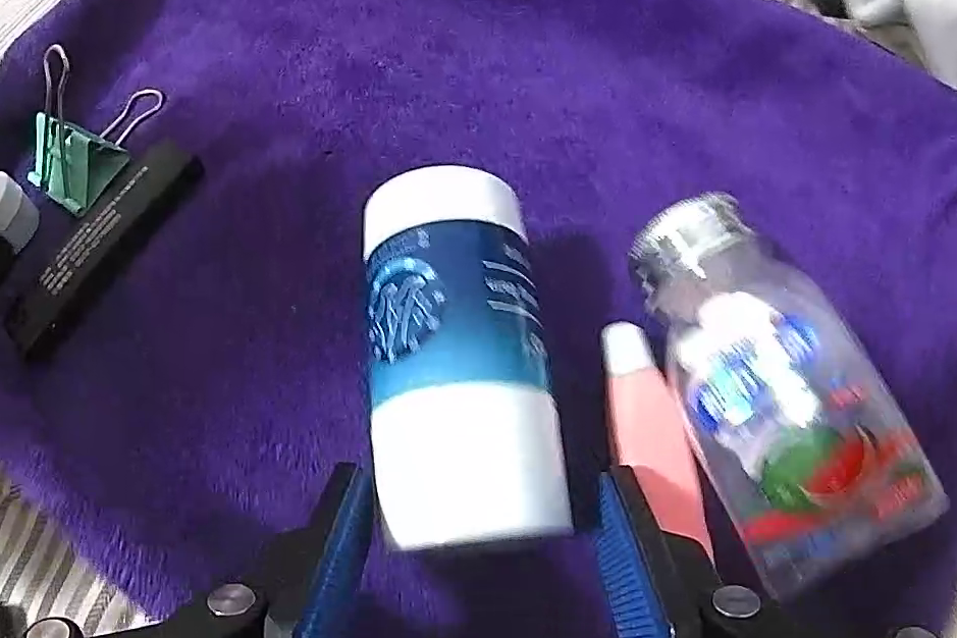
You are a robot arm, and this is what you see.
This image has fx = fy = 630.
### Judging by the image, how wide do you think the blue-and-white balm tube is, in cm?
3.3 cm.

### How far is the purple towel at [326, 49] from me, looking through this camera, in cm?
19.7 cm.

